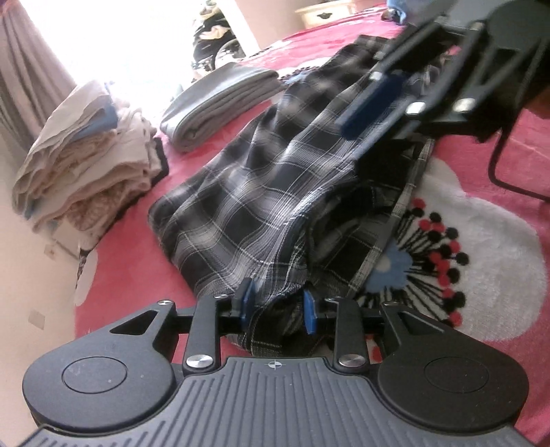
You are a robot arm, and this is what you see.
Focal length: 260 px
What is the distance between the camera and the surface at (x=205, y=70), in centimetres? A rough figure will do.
I'd say 196 centimetres.
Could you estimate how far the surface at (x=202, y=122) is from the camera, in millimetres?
The depth is 420 millimetres.
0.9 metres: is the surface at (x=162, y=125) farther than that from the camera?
No
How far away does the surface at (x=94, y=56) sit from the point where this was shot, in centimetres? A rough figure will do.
About 160 centimetres from the camera.
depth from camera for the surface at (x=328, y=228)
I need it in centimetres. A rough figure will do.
19 centimetres from the camera.
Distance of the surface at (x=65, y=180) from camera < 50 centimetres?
Yes
